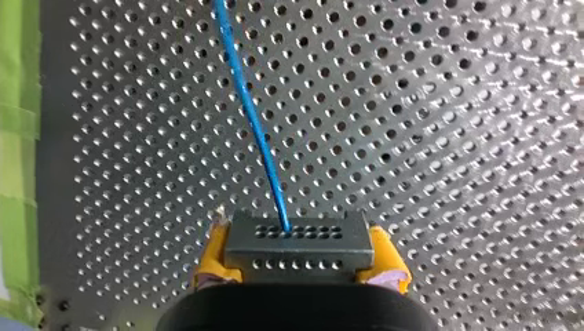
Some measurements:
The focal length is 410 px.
nearer to lens (the spot at (541, 286) / the spot at (88, 293)): The spot at (541, 286).
camera-to-table near (448, 104) distance: 0.306 meters.
sensor-to-spot at (530, 157) distance: 0.307 meters.
depth at the spot at (327, 66): 0.313 meters.
depth reading for the spot at (332, 151): 0.332 meters.
depth at the spot at (42, 31): 0.342 meters.
the spot at (551, 48) camera depth: 0.285 meters.
dist the table near (448, 104) to the spot at (88, 293): 0.372 meters.
